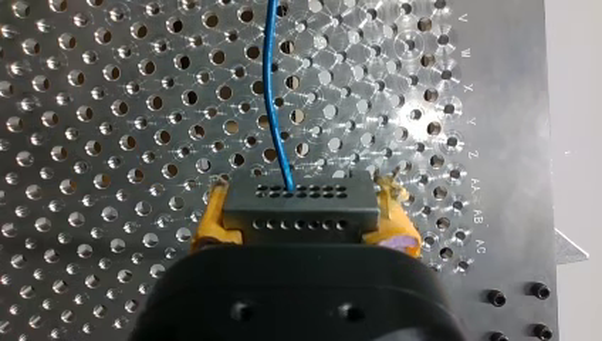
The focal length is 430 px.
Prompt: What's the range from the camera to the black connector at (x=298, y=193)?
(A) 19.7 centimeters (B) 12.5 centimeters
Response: B

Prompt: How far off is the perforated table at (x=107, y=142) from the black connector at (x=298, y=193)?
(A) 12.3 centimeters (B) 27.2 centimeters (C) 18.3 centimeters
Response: C

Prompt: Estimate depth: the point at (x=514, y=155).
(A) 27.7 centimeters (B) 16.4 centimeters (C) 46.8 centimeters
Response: A

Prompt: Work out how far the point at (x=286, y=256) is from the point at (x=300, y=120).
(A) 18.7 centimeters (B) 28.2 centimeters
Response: A

